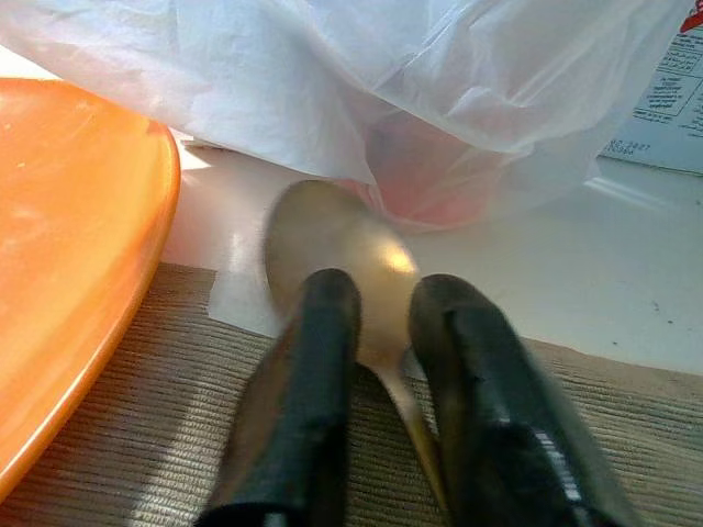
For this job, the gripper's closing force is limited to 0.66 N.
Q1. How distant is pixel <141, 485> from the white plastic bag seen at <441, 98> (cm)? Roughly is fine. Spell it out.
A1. ten centimetres

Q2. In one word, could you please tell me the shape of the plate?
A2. Round

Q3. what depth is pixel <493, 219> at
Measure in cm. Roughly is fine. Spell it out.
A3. fifteen centimetres

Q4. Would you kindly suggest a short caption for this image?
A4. Gripper reaching for a spoon

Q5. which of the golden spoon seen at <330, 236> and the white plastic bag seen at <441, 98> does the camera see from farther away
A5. the golden spoon

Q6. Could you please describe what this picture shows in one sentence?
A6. A black two-fingered gripper is positioned over a metal spoon on a ribbed brown mat, with an orange plate to the left and a white plastic bag behind.

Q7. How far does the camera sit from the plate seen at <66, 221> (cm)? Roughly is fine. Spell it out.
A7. twelve centimetres

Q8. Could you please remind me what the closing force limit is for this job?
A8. The closing force limit is 0.66 N.

